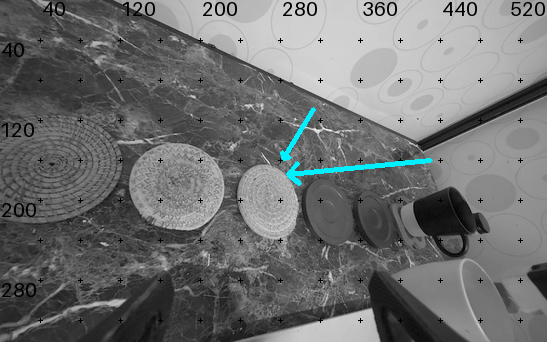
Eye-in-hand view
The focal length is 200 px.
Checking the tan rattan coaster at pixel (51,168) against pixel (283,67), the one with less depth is the tan rattan coaster at pixel (51,168).
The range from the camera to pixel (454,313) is 203 millimeters.
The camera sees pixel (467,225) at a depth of 398 millimeters.
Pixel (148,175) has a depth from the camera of 230 millimeters.
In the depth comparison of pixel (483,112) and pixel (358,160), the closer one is pixel (358,160).
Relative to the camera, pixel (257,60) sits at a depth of 439 millimeters.
